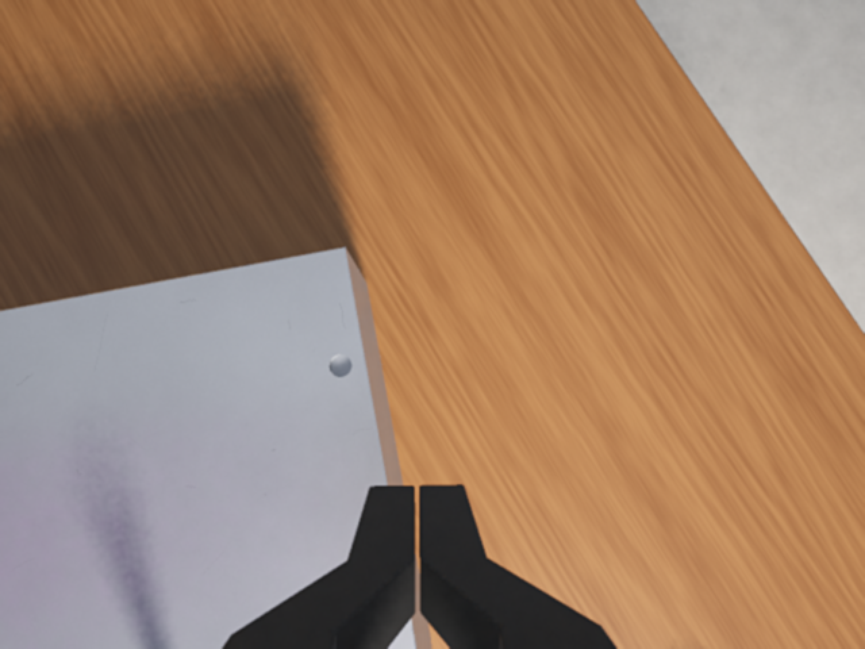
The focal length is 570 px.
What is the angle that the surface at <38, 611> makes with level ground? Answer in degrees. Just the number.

0

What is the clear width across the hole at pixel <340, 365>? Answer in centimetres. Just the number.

0.8

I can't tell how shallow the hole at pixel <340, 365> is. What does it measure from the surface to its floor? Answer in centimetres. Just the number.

0.3

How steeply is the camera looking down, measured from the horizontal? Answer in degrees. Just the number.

84

